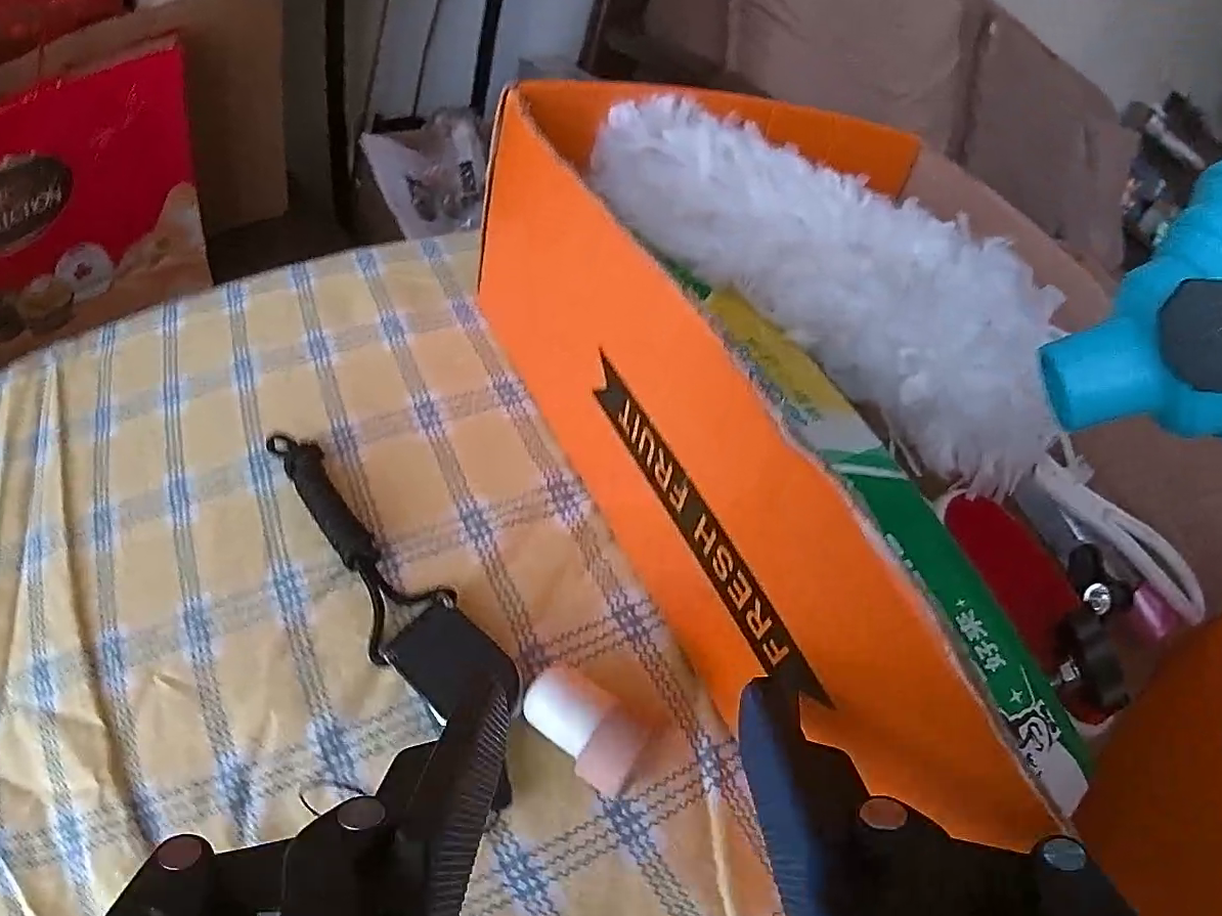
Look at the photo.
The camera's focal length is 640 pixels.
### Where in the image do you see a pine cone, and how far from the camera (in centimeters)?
No pine cone in view, so I can't say.

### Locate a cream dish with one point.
I can't find the cream dish in this picture.

